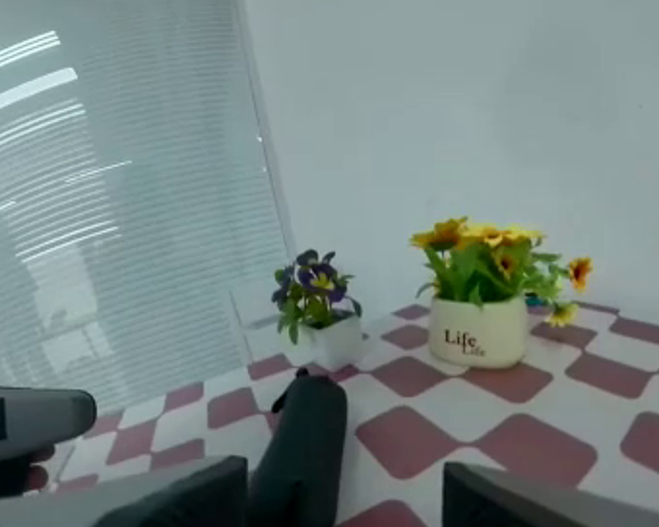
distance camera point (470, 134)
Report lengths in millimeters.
551 millimeters
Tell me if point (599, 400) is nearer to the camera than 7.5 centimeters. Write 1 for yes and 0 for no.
0
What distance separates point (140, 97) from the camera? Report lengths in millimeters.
727 millimeters
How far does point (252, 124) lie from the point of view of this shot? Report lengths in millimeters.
860 millimeters
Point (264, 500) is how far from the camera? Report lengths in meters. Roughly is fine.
0.12 meters
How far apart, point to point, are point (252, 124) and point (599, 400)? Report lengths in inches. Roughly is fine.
39 inches
